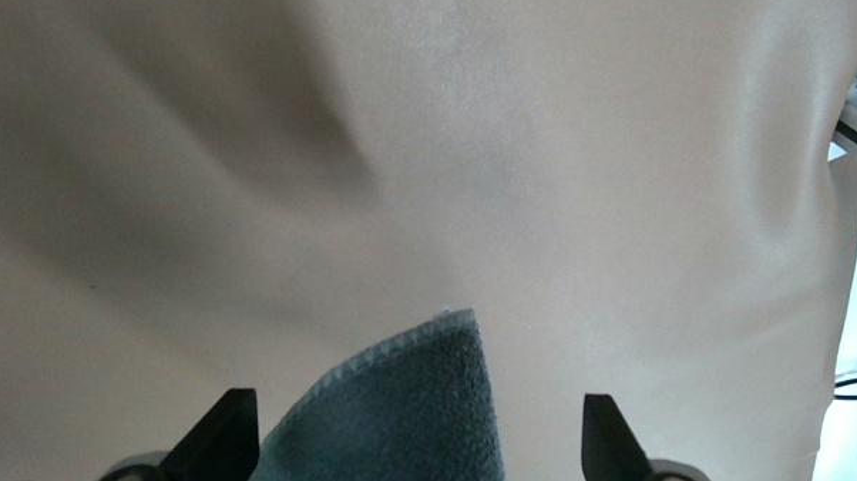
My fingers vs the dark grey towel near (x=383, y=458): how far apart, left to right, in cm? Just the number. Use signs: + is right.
-1.2

